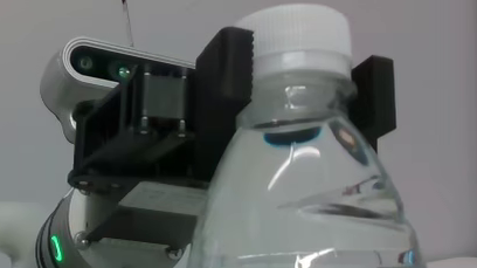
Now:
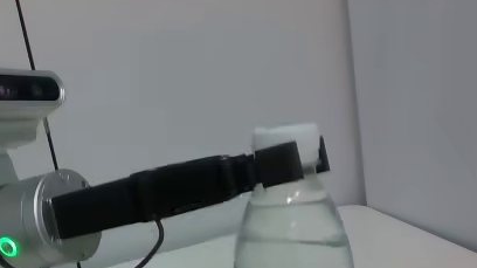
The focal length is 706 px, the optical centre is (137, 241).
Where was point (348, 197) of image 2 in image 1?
[468, 247]
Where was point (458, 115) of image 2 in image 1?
out of view
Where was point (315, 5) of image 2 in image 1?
[446, 41]
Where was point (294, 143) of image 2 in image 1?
moved
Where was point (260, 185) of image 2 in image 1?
moved
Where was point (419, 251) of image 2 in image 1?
out of view
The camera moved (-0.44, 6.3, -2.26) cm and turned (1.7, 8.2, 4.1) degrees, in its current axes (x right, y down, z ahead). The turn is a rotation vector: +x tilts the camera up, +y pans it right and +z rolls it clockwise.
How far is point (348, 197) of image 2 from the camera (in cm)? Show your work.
In image 1: (468, 247)
Lens distortion: small
Without the rotation = (468, 247) rotated by (-1.7, -8.2, -4.1) degrees = (352, 248)
Parallax in y = 248 - 197 = 51 px
Pixels from centre = 248 - 241 = 7 px
Depth = (focal length × move down - pixels from centre × move ahead) / parallax = (706 × 6.3 - 7 × (-2.26)) / 51 = (4447.8 - (-15.82)) / 51 = 4463.62 / 51 = 87.5 cm
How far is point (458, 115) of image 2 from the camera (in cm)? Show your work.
In image 1: out of view, so can't triangulate
Depth by eye ≈ 67.3 cm
